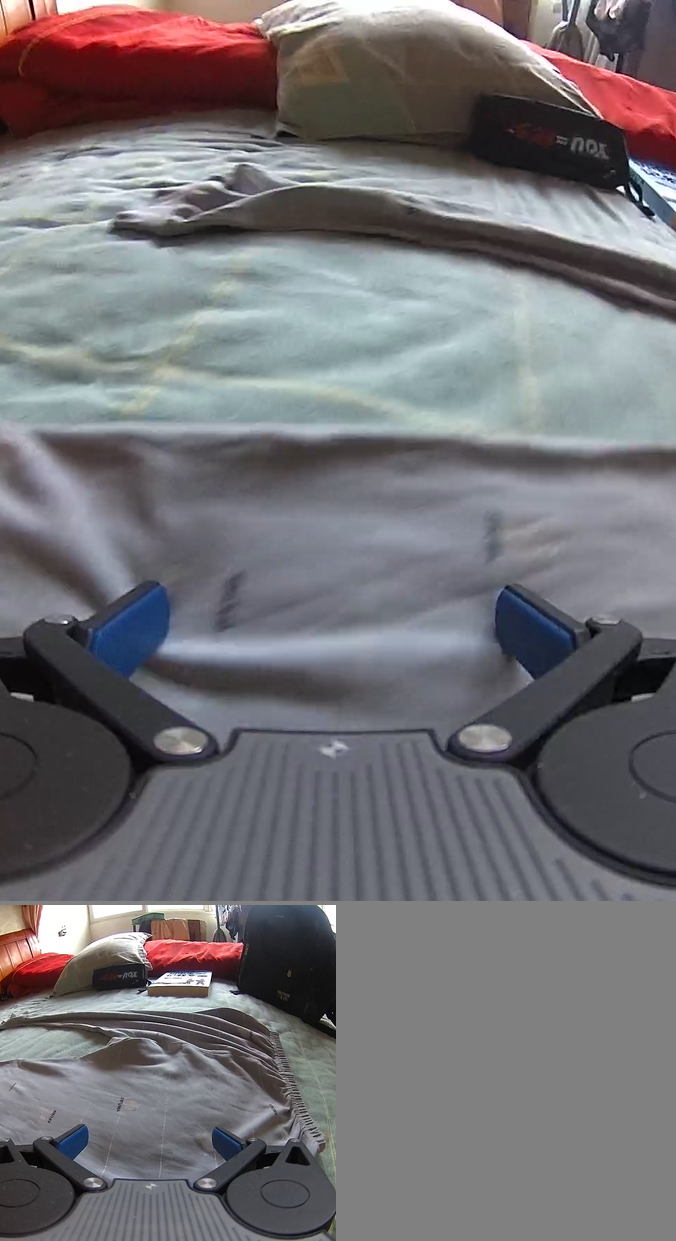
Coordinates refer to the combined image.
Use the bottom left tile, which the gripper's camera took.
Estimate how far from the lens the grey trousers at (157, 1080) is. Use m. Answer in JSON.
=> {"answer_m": 0.231}
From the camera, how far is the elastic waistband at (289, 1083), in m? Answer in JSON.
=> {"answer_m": 0.220}
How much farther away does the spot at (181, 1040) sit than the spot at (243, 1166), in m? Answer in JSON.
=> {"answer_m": 0.212}
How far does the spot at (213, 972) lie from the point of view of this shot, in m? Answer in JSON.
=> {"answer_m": 0.691}
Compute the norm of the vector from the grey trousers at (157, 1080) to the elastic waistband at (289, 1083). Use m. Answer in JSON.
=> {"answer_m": 0.176}
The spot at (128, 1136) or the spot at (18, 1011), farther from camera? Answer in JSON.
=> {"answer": "spot at (18, 1011)"}
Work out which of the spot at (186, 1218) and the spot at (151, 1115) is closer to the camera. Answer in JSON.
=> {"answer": "spot at (186, 1218)"}
